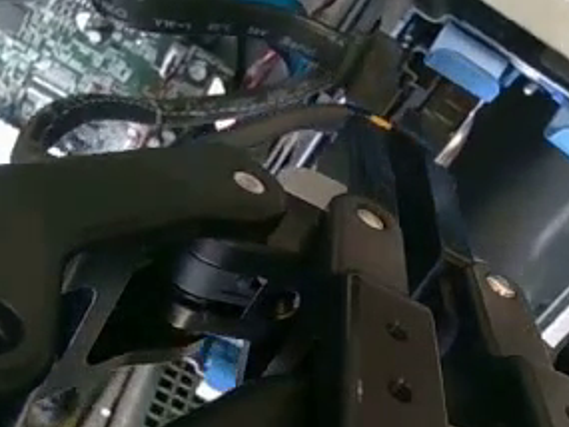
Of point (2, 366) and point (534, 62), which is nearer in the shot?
point (2, 366)

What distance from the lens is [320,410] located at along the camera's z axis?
3.29 inches

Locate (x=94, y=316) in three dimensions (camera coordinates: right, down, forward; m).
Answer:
(-0.023, 0.013, 0.101)

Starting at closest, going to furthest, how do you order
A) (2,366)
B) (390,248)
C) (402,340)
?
(2,366) < (402,340) < (390,248)

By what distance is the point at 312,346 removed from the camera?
3.78 inches

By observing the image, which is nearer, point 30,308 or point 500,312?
point 30,308

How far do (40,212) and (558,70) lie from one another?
111 mm

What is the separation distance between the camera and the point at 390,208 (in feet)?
0.426

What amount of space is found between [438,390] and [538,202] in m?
0.149

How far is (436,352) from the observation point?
0.093 meters

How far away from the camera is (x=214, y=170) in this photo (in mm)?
113

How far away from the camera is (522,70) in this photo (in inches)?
6.65

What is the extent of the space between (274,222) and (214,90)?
8.43 inches

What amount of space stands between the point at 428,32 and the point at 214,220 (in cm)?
8.3

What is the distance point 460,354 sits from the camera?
0.113 meters

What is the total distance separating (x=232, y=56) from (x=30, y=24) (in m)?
0.080

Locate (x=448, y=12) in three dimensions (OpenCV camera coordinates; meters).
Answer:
(0.034, -0.042, 0.161)

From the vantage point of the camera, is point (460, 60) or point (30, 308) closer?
point (30, 308)

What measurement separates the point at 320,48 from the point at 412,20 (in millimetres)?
27

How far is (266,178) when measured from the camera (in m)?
0.118

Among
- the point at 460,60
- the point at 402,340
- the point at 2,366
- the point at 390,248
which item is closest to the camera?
the point at 2,366

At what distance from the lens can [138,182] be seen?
10.3 cm

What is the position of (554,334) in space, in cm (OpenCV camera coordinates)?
(6.3, 2.8, 18.0)
